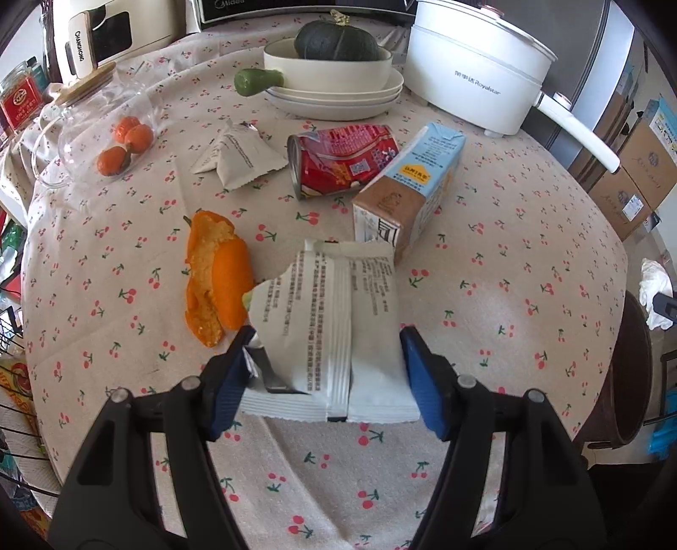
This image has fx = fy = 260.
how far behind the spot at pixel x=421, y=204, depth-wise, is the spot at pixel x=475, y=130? 15.4cm.
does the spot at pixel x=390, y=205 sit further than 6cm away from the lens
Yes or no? Yes.
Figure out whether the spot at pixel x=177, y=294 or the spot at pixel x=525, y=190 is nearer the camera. The spot at pixel x=177, y=294.
